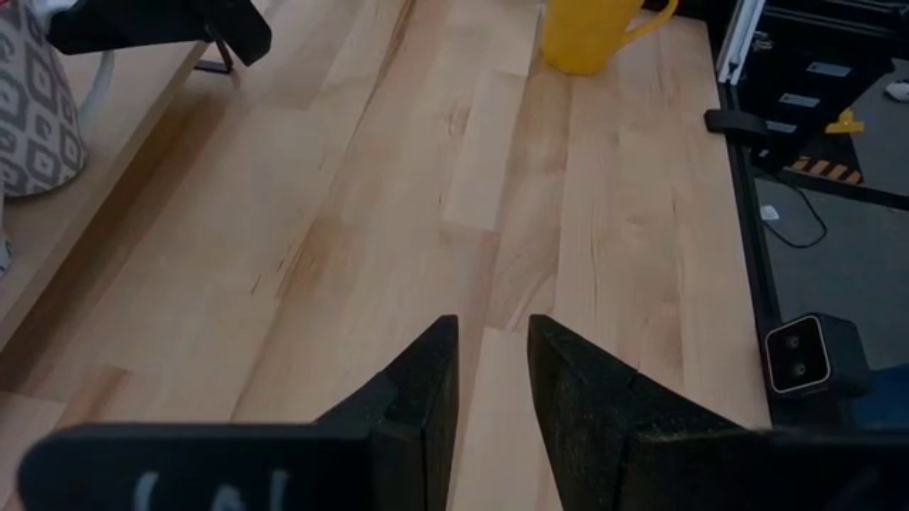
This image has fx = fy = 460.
Is the mug @ x=585, y=36 on the left or right of the gripper as seen in the photo? right
How far must I translate sideways so my jaws align with the white handle @ x=90, y=107? A rough figure will do. Say it as you would aloud. two hundred forty-nine millimetres left
Need depth of the white handle @ x=90, y=107 from the camera. A rough figure will do. Say it as you would aloud. two hundred ninety-five millimetres
What forward distance along the approach axis separates the fingertips from the mug @ x=585, y=36? A rough figure will do. Say it as you would aloud. three hundred seventy-four millimetres
